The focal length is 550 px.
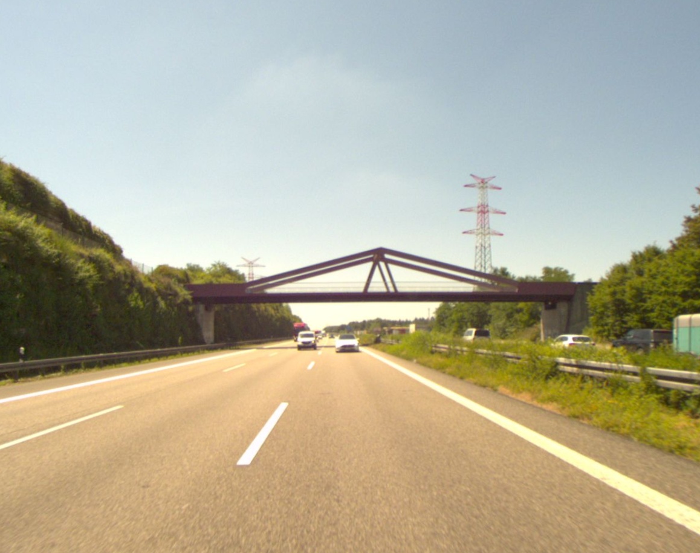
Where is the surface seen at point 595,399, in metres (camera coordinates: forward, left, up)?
(11.45, -5.03, -2.58)

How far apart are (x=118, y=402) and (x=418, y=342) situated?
21.7 meters

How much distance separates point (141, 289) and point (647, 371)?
42227 mm

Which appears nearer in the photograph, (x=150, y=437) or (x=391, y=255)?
(x=150, y=437)

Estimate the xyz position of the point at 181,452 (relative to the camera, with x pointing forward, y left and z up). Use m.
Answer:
(7.54, 2.45, -2.53)

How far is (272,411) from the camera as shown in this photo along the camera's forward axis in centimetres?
1142

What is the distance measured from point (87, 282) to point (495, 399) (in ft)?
94.8

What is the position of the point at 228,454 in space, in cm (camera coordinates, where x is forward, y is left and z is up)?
(744, 173, -252)

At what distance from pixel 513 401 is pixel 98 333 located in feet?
95.4

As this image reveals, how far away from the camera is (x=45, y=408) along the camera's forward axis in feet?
42.0

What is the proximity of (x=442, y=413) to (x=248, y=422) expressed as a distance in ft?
12.6

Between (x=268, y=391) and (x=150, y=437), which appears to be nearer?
(x=150, y=437)

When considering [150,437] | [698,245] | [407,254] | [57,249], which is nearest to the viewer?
[150,437]

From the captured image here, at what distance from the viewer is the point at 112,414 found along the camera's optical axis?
1142 centimetres

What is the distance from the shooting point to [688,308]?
4531 cm

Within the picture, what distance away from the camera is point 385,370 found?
2280 cm

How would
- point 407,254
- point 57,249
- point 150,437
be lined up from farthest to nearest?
point 407,254
point 57,249
point 150,437

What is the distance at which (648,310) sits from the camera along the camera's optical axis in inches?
1962

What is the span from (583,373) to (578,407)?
2.43 m

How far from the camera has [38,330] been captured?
27060 millimetres

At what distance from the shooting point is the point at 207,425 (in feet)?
32.0

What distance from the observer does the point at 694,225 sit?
1960 inches

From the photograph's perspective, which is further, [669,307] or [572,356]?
[669,307]
